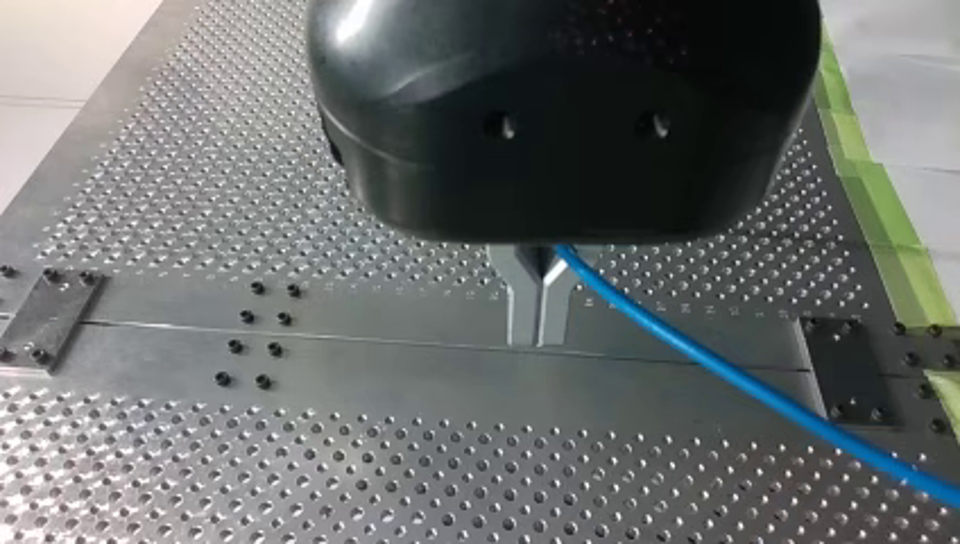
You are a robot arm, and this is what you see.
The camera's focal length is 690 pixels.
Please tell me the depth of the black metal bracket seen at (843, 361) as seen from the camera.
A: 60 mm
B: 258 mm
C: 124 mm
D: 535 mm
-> D
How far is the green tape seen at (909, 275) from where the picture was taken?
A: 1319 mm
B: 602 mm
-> B
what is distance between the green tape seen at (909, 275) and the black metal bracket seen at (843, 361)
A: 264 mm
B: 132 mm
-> B
